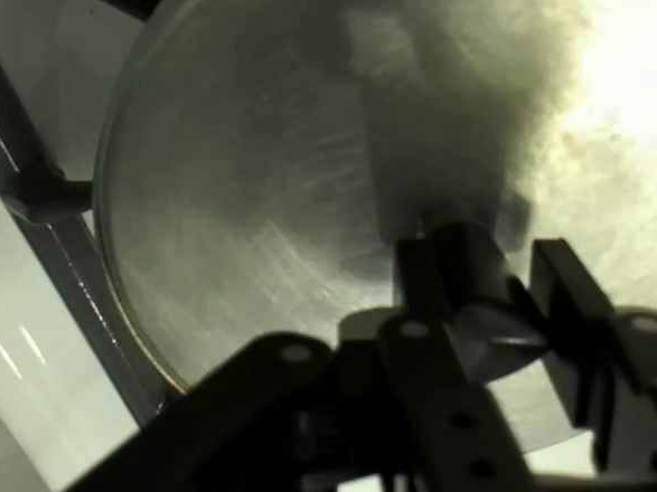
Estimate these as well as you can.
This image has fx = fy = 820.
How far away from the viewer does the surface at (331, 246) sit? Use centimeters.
About 16.7 cm.
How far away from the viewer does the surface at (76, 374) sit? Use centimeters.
About 32.0 cm.
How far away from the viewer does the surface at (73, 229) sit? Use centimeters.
About 28.3 cm.
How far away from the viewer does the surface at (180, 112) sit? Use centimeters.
About 14.9 cm.
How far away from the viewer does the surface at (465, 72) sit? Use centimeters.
About 14.9 cm.
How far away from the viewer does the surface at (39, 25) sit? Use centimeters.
About 26.6 cm.
